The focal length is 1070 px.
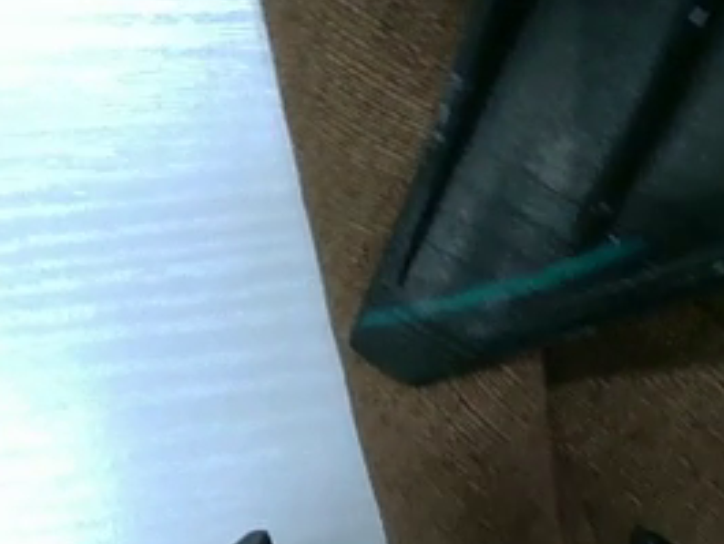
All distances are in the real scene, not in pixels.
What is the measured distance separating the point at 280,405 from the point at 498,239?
0.052 m

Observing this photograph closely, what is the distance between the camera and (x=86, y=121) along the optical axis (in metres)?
0.167

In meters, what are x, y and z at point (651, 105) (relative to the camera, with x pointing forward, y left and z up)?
(0.123, -0.033, 0.019)

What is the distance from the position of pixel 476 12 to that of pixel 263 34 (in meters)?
0.051

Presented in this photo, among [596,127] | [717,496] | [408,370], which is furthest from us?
[717,496]

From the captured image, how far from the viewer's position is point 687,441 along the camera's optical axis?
0.574 feet

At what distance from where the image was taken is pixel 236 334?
0.170 m

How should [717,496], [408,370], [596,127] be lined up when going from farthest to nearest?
[717,496]
[408,370]
[596,127]

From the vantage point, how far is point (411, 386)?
0.508 ft

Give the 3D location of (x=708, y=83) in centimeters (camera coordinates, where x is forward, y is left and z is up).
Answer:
(12.0, -3.9, 2.1)

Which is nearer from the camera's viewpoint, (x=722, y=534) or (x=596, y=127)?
(x=596, y=127)

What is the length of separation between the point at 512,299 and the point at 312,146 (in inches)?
1.64

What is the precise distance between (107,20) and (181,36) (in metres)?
0.011

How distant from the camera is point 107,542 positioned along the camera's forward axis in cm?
16.8

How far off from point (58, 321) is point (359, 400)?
0.047m

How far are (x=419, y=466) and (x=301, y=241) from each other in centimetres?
4.0

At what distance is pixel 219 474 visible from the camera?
0.170m

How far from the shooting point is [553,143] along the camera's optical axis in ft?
0.431

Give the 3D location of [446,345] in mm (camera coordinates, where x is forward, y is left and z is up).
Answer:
(147, -12, -10)

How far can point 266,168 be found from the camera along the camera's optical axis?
0.560 feet

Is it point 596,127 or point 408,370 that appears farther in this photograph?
point 408,370

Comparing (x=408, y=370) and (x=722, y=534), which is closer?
(x=408, y=370)

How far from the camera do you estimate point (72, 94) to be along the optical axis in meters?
0.167
